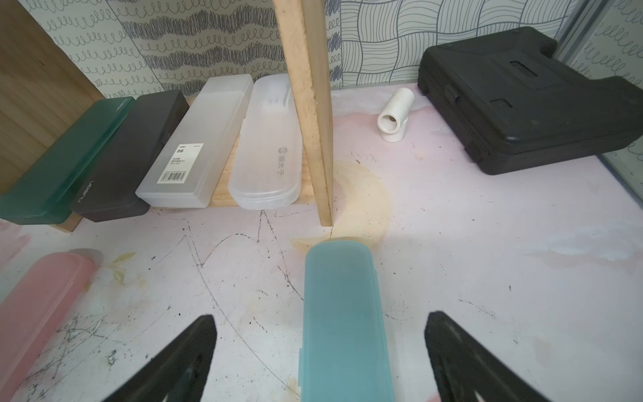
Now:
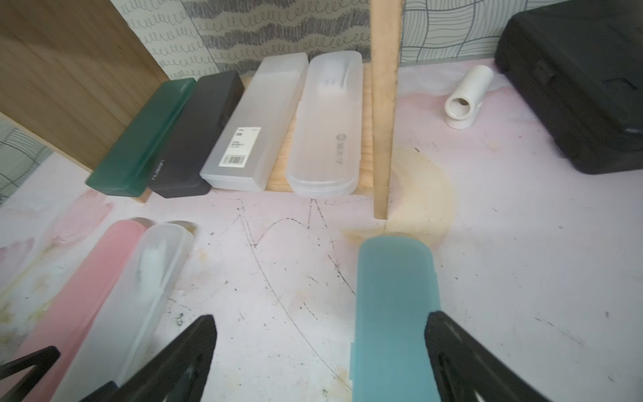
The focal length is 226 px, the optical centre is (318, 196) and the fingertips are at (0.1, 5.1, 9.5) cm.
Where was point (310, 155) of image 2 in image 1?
[252, 168]
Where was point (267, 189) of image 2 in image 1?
[210, 205]
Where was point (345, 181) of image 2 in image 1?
[286, 190]
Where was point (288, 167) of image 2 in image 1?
[232, 180]
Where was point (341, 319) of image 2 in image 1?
[291, 328]
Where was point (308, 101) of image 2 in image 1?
[252, 118]
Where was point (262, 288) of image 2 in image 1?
[208, 308]
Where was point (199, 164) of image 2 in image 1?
[135, 183]
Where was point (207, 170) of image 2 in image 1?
[143, 188]
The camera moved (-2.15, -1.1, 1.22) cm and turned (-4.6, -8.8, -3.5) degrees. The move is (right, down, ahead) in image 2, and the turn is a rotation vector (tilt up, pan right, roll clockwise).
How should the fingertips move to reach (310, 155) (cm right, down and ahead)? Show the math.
Same point in image 1: (252, 168)
Lens distortion: small
With the camera's turn undone = (252, 168) rotated by (4.6, 8.8, 3.5) degrees = (290, 148)
Disparity in x = 290 − 310 = -20 px
Pixels from centre = 290 − 318 = -28 px
Depth = (focal length × move right − pixels from centre × move ahead) ÷ disparity = (226 × (-2.15) − (-28) × 1.22) ÷ (-20) = (-485.9 − (-34.16)) ÷ (-20) = -451.74 ÷ (-20) = 22.6 cm
Right of the camera ≈ -0.8 cm
Down from the camera ≈ -3.8 cm
From the fingertips = (right, down, depth) − fingertips = (-0.8, -3.8, 22.6) − (0.1, 5.1, 9.5) = (-0.9, -8.9, 13.1) cm
Is that point where the fingertips would close? no
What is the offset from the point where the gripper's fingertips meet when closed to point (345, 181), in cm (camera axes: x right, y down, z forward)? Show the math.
Same point in image 1: (286, 190)
Lens distortion: small
With the camera's turn undone = (286, 190) rotated by (4.6, 8.8, 3.5) degrees = (322, 171)
Disparity in x = 322 − 345 = -23 px
Pixels from centre = 322 − 318 = 4 px
Depth = (focal length × move right − pixels from centre × move ahead) ÷ disparity = (226 × (-2.15) − 4 × 1.22) ÷ (-23) = (-485.9 − 4.88) ÷ (-23) = -490.78 ÷ (-23) = 21.3 cm
Right of the camera = (x − centre x) × depth ÷ focal length = (345 − 318) × 21.3 ÷ 226 = 2.5 cm
Down from the camera = (y − centre y) × depth ÷ focal length = (181 − 196) × 21.3 ÷ 226 = -1.4 cm
From the fingertips = (right, down, depth) − fingertips = (2.5, -1.4, 21.3) − (0.1, 5.1, 9.5) = (2.4, -6.5, 11.8) cm
Is that point where the fingertips would close? no
